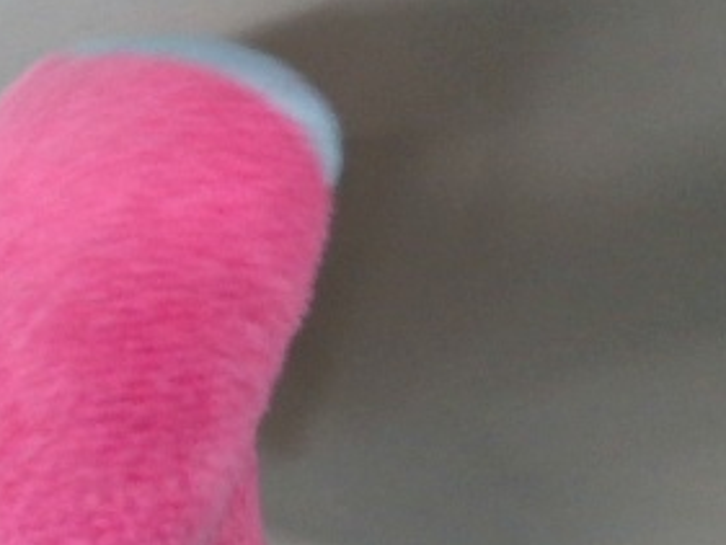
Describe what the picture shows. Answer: A blurry close-up shows a fuzzy bright pink object with a light blue edge along its top, on the left side against a plain grey background.
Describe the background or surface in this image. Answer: The background is a plain, blurry grey surface with some darker shadowed areas.
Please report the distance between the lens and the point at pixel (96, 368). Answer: 0.119 m
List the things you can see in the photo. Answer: a fuzzy pink item with a light blue edge
